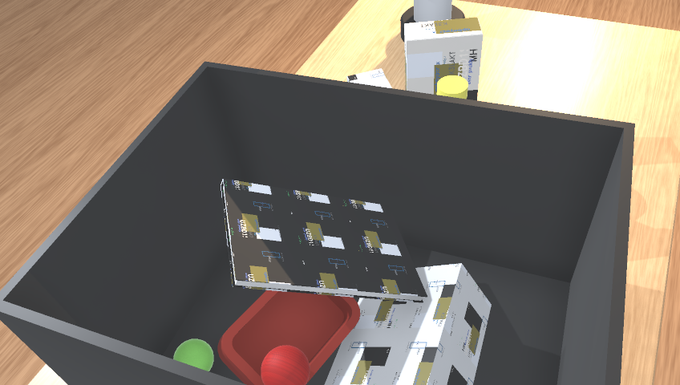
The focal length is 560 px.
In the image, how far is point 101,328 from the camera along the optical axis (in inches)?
19.45

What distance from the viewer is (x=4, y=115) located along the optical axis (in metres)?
2.20

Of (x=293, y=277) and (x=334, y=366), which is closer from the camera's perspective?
(x=293, y=277)

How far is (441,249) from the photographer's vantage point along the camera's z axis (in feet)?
2.11

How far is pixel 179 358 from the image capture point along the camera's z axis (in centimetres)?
54.9

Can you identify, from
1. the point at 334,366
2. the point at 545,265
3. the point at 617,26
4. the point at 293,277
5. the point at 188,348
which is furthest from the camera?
the point at 617,26

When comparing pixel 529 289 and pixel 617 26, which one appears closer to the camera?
pixel 529 289

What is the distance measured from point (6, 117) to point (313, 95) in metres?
2.09

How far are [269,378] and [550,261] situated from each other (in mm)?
322

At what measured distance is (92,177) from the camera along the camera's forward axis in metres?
1.90

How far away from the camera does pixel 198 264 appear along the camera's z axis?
624 mm

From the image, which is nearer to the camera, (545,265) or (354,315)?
(354,315)

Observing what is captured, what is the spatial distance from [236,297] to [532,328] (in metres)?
0.32

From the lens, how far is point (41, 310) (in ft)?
1.40

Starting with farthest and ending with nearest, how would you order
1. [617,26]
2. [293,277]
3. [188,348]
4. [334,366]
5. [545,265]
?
[617,26]
[545,265]
[188,348]
[334,366]
[293,277]

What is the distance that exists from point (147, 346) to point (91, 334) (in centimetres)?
21.1

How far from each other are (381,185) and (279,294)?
16.4 centimetres

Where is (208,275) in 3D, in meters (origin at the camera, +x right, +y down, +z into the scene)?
(-0.151, 0.096, 0.651)

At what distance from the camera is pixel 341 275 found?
1.541 feet

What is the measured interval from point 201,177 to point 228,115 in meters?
0.07

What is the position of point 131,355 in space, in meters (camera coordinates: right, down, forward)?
(-0.130, 0.102, 0.352)

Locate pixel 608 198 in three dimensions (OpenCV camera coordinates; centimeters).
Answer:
(21.4, 0.5, 45.1)

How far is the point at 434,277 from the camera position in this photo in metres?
0.51
